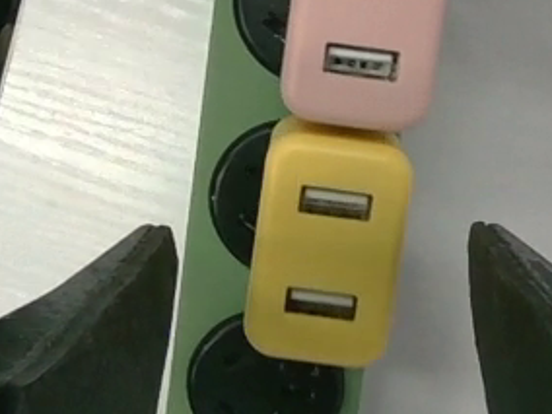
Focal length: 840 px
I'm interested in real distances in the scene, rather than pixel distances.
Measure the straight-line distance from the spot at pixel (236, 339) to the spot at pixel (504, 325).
I get 9.1 cm.
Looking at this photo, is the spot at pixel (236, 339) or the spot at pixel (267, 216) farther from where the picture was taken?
The spot at pixel (236, 339) is more distant.
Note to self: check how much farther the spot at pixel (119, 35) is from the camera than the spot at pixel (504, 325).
About 9.8 cm further away.
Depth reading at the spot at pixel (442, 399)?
About 23.1 cm from the camera.
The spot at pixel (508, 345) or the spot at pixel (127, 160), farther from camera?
Probably the spot at pixel (127, 160).
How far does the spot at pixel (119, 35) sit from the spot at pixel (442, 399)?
About 12.9 cm, straight-line.
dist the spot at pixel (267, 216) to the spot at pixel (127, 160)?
approx 8.6 cm
